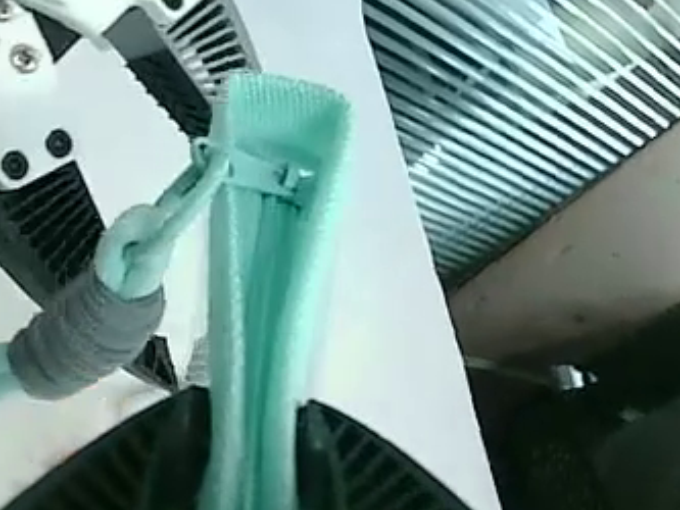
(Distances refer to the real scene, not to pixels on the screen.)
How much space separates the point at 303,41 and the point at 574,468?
0.534m

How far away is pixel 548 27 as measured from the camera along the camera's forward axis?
3.476 feet

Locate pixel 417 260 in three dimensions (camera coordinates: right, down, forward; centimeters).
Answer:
(6.3, 0.4, 74.9)

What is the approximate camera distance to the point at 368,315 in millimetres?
663

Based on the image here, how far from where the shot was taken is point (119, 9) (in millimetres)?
202

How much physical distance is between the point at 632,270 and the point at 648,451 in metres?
0.368

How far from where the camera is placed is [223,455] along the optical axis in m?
0.125

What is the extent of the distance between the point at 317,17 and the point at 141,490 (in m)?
0.725

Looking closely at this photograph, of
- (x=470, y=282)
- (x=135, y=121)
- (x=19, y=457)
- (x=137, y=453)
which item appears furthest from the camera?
(x=470, y=282)

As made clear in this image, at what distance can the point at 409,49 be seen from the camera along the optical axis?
3.457 ft

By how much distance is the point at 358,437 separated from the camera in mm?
121

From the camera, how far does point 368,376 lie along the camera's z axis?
631 millimetres

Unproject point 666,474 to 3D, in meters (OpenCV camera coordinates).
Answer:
(0.327, 0.221, 0.947)

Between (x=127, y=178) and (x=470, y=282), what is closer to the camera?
(x=127, y=178)

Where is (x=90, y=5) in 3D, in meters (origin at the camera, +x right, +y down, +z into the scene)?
(-0.054, -0.054, 0.198)

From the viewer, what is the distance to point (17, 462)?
0.401 m

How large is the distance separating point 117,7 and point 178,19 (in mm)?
15

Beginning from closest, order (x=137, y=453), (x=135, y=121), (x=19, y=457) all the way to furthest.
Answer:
1. (x=137, y=453)
2. (x=19, y=457)
3. (x=135, y=121)

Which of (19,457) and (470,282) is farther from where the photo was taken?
(470,282)

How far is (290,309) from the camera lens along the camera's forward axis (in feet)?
0.445

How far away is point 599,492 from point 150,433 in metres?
0.934

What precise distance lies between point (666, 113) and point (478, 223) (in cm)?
29.4
